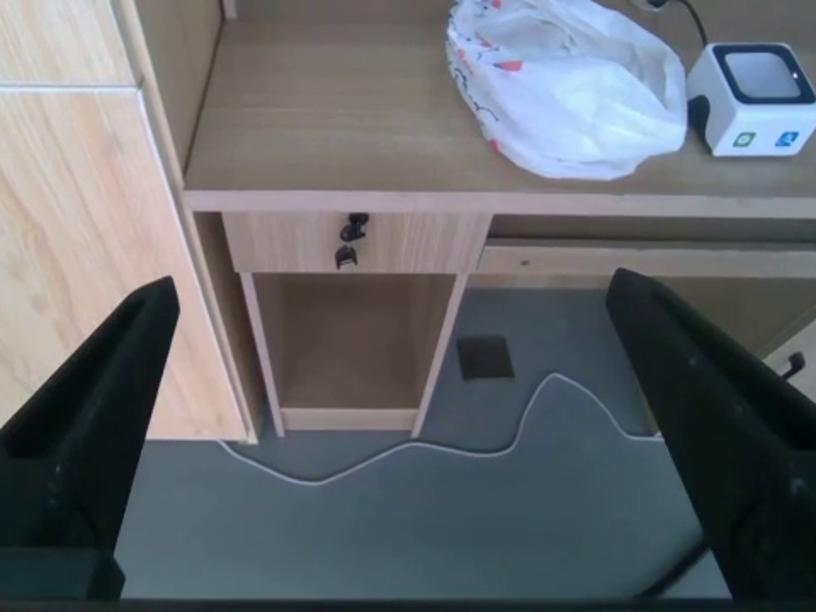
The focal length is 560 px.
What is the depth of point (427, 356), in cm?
93.2
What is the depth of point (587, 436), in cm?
115.7
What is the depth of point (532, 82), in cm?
53.4
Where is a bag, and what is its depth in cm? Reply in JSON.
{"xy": [568, 85], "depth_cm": 52.6}
